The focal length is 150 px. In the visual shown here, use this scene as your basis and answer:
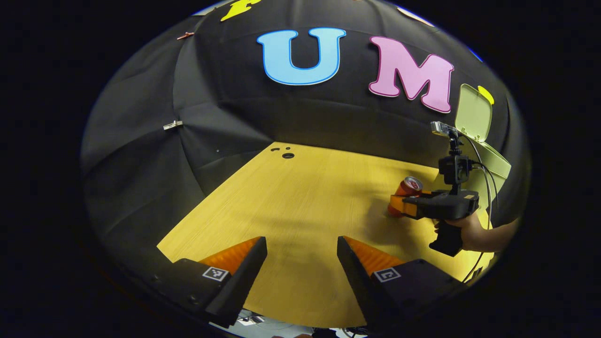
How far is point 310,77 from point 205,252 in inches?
26.51

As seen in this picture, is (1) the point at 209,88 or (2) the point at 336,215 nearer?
(2) the point at 336,215

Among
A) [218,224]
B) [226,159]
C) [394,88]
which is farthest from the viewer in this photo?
[226,159]

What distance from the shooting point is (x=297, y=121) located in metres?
0.60

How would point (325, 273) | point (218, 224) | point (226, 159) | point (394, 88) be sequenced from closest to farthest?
point (325, 273), point (218, 224), point (394, 88), point (226, 159)

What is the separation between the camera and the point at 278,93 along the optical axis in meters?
0.52

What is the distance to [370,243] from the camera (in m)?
0.29

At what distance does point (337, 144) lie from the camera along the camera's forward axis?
25.21 inches

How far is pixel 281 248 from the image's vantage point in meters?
0.28

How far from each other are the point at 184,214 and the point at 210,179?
0.27 metres

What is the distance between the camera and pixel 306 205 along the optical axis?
0.40m

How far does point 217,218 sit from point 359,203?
401 mm

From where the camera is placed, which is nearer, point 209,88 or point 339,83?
point 339,83

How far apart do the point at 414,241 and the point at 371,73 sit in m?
0.60

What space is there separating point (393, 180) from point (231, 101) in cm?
79.7

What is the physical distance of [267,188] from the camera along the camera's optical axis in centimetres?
46.5

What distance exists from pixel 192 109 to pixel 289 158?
55.5 centimetres

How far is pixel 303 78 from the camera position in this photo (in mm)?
448

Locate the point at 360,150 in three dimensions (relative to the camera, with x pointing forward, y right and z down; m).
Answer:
(0.625, 0.268, -0.114)

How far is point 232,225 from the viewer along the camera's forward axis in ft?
1.07

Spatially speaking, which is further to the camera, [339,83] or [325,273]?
[339,83]

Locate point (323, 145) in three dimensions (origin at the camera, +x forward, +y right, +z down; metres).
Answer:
(0.669, 0.105, -0.144)

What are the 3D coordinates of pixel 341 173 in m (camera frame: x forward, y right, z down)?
(0.540, 0.149, 0.002)
